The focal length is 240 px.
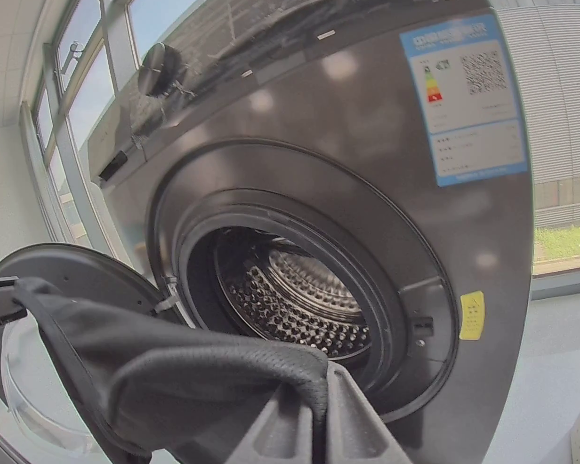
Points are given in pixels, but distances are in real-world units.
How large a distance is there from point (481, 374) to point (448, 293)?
116 mm

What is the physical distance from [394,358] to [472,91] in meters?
0.259

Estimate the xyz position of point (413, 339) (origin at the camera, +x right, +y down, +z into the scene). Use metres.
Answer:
(0.123, 0.109, 0.216)

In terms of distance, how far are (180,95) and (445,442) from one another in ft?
1.839

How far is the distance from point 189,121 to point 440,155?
22.8 centimetres

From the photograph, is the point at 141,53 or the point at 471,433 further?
the point at 141,53

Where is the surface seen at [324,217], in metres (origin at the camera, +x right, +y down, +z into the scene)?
(0.030, -0.013, 0.214)

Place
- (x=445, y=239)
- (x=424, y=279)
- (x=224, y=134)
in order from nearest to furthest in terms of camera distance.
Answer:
(x=445, y=239) → (x=424, y=279) → (x=224, y=134)

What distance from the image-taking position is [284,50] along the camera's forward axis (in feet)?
0.525

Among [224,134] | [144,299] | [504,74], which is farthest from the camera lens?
[144,299]

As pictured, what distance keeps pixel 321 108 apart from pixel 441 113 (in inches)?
3.33

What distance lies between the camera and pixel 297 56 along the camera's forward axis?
15.8 centimetres

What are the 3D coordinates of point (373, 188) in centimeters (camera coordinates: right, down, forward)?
(6.3, -3.3, 17.6)

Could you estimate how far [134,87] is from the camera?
0.846 feet

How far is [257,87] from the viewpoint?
18.3cm

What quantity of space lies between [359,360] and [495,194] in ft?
1.003

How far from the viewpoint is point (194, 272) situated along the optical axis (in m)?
0.366

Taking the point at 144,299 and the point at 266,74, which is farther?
the point at 144,299

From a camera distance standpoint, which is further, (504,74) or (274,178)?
(274,178)

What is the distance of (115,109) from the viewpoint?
292mm

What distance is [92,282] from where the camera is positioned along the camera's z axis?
0.326 m

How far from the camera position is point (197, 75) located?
0.196 m

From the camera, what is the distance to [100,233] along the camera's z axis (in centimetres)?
221.8
